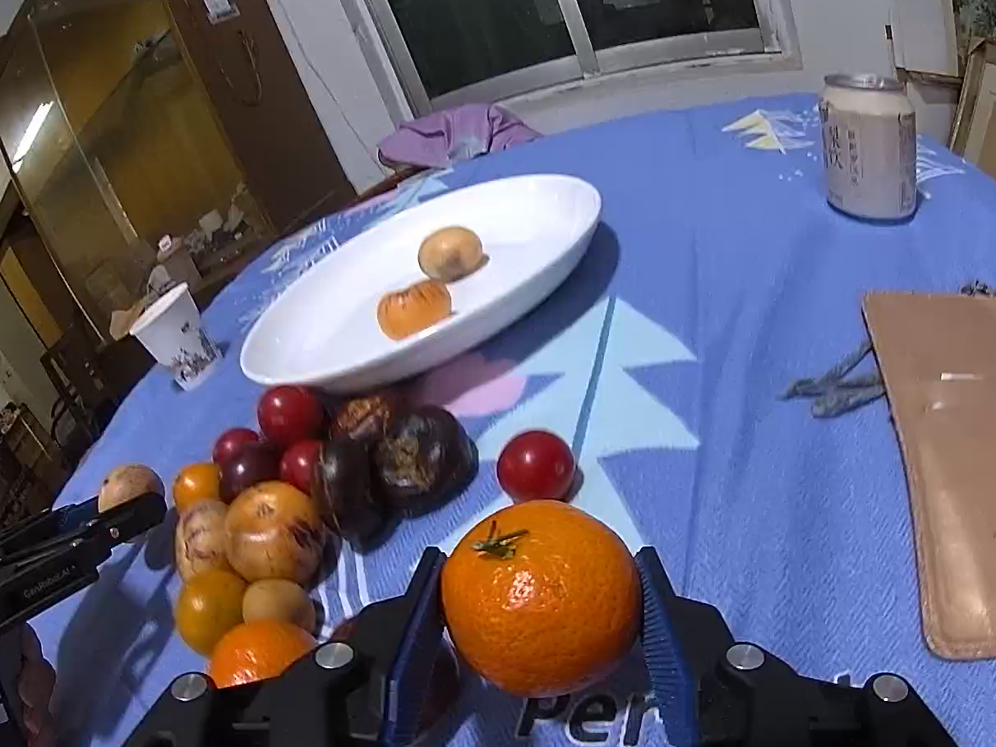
- In a Cartesian frame with y pointing up over the image, would subtracting the y of the red tomato at (537, 467) from the y of the bright orange mandarin at (541, 619) give a negative or positive number?
- Negative
- If the gripper traveled in a straight line from the camera to each object, which trip would be longer, the bright orange mandarin at (541, 619) or the red tomato at (537, 467)?
- The red tomato
